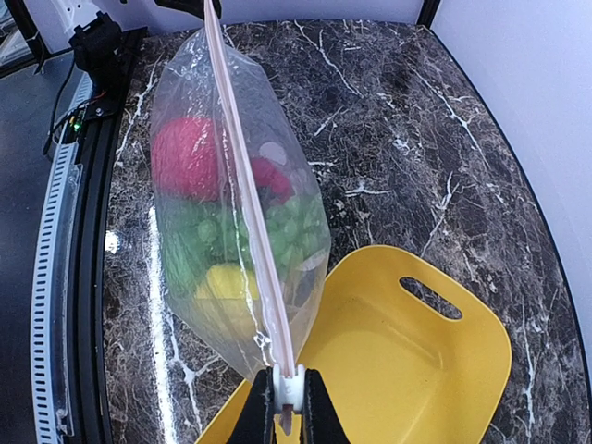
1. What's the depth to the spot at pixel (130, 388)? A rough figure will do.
0.31 m
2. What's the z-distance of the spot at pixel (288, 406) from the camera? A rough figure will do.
0.08 m
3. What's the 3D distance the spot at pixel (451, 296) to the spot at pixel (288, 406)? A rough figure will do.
0.26 m
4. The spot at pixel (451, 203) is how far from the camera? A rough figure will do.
0.44 m
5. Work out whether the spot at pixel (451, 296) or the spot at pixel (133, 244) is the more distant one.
The spot at pixel (133, 244)
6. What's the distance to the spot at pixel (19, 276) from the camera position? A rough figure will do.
0.36 m
